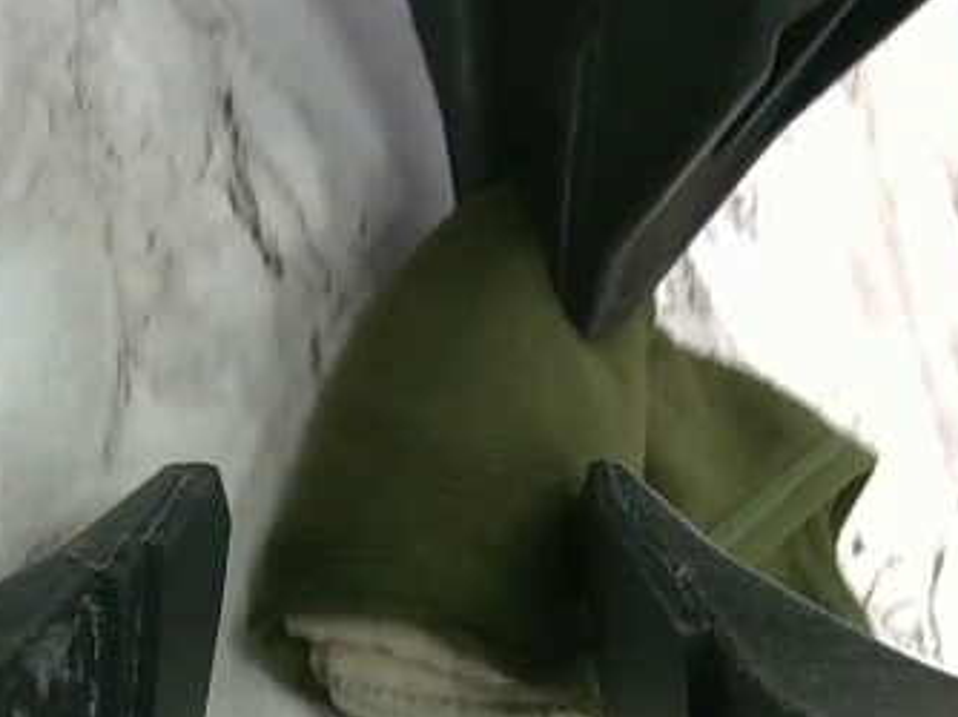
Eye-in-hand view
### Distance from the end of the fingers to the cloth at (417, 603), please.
1.5 cm from the fingertips.

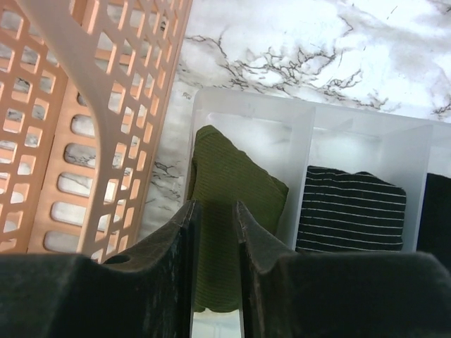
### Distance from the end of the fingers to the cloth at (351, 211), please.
8.2 cm from the fingertips.

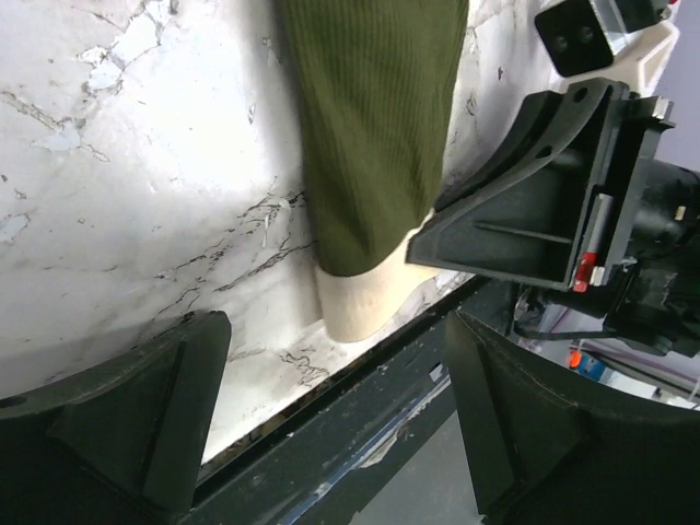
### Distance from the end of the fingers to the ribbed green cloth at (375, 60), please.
8.8 cm from the fingertips.

